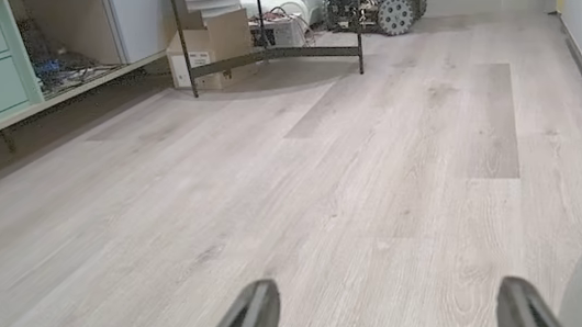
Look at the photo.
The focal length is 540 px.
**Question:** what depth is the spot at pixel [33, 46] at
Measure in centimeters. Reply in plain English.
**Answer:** Seen from the camera, the spot at pixel [33, 46] lies at a depth of 236.4cm.

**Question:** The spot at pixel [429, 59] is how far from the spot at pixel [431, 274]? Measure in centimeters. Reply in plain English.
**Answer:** The vector from the spot at pixel [431, 274] to the spot at pixel [429, 59] has a length of 176.3cm.

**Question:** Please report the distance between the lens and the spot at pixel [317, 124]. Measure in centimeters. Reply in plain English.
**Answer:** The depth of the spot at pixel [317, 124] is 190.8cm.

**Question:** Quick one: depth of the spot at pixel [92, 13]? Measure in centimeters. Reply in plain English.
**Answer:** The distance from the camera to the spot at pixel [92, 13] is 230.5cm.

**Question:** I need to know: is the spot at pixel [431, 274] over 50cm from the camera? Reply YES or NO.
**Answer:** YES.

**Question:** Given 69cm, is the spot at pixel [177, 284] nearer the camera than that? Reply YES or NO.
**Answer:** NO.

